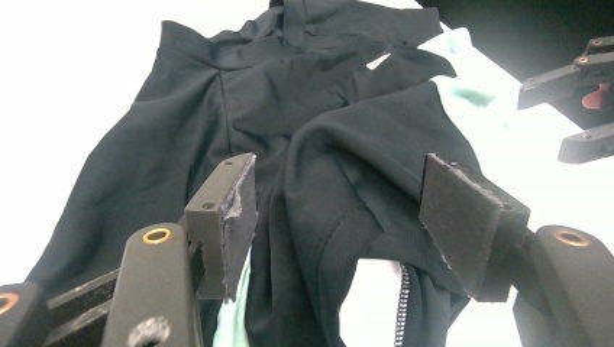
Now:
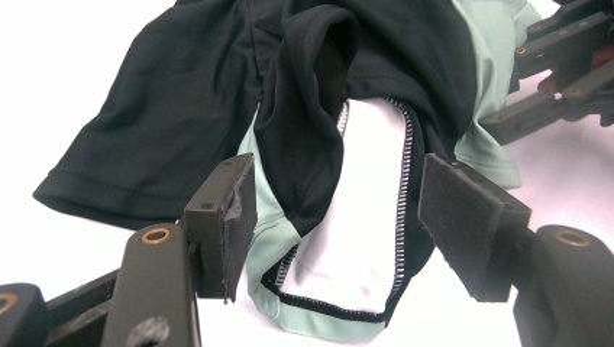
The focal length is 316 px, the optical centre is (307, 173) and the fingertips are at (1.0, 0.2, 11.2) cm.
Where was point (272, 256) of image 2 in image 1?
out of view
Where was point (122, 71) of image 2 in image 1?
[72, 199]
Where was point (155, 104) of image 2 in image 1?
[113, 238]
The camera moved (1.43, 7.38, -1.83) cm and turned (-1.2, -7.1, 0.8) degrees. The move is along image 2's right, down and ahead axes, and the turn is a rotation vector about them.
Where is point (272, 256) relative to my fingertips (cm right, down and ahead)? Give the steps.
In image 1: out of view, so can't triangulate
Depth ≈ 14.6 cm
Right of the camera = (x - centre x) × depth / focal length = (272 - 307) × 14.6 / 316 = -1.6 cm
Down from the camera = (y - centre y) × depth / focal length = (256 - 173) × 14.6 / 316 = 3.8 cm
Offset = (right, down, depth) - fingertips = (-1.6, 3.8, 14.6) - (1.0, 0.2, 11.2) = (-2.6, 3.6, 3.4) cm
If I closed now, would that point be between the fingertips? no
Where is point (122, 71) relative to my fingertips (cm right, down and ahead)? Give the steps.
In image 1: (72, 199)
Lens distortion: small
Without the rotation = (72, 199) rotated by (1.2, 7.1, -0.8) degrees = (129, 193)
Parallax in y = 193 - 71 = 122 px
Pixels from centre = 193 - 173 = 20 px
Depth = (focal length × move down - pixels from centre × move ahead) / parallax = (316 × 7.38 - 20 × (-1.83)) / 122 = (2332.08 - (-36.6)) / 122 = 2368.68 / 122 = 19.4 cm
Right of the camera ≈ -11.5 cm
Down from the camera ≈ -6.4 cm
Offset = (right, down, depth) - fingertips = (-11.5, -6.4, 19.4) - (1.0, 0.2, 11.2) = (-12.5, -6.6, 8.2) cm
If I closed now, would that point be between the fingertips? no
